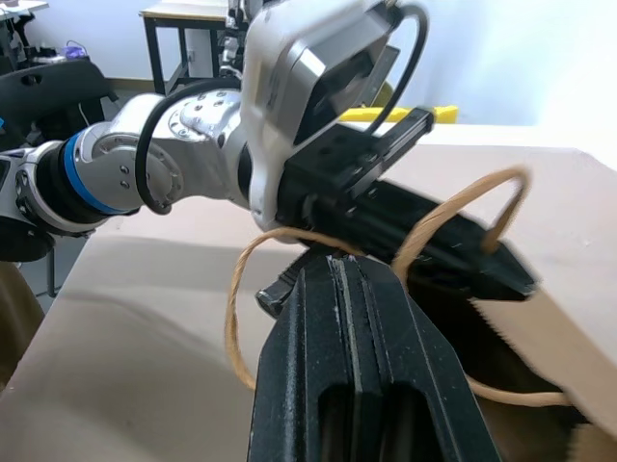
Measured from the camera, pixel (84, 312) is 289 mm away.
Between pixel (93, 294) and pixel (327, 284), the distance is 290 mm.
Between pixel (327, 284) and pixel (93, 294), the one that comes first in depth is pixel (327, 284).
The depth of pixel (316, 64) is 113 mm.
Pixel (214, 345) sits 266 mm from the camera.
